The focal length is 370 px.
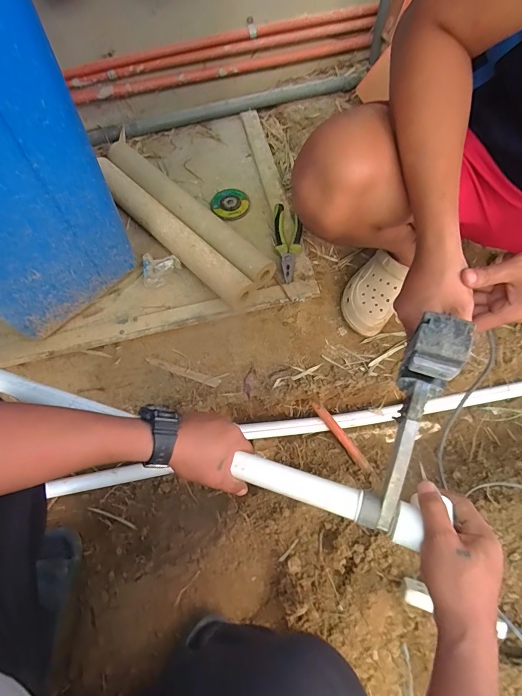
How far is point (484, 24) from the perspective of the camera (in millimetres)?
388

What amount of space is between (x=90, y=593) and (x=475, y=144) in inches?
36.10

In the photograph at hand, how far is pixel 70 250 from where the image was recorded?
595 mm

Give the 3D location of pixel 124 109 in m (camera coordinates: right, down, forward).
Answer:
(-0.342, -0.598, 0.916)

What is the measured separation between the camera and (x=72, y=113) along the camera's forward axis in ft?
1.594

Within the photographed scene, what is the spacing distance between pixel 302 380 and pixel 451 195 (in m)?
0.440

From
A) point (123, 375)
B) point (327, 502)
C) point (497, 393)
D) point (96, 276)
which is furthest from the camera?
point (497, 393)

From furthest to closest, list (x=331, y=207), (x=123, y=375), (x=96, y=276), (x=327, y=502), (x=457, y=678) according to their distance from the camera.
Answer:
(x=123, y=375), (x=96, y=276), (x=331, y=207), (x=327, y=502), (x=457, y=678)

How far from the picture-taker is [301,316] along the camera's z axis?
788mm

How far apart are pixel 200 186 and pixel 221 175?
0.059m

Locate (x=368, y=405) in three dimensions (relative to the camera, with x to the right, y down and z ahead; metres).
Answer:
(0.246, 0.131, 0.840)

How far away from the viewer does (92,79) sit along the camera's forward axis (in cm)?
83.8

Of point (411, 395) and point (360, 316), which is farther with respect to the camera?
point (360, 316)

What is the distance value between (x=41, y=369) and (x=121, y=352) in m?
0.154

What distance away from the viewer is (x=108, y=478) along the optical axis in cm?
74.3

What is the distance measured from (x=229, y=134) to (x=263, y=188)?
21.4cm

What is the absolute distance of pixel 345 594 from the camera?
0.610 m

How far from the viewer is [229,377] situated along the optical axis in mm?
770

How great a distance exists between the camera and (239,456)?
0.442 meters

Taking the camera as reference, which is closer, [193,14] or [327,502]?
[327,502]

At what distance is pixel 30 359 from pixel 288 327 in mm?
505

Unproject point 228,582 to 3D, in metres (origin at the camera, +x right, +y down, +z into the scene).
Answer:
(-0.054, 0.393, 0.615)

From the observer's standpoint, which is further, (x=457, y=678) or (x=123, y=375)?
(x=123, y=375)
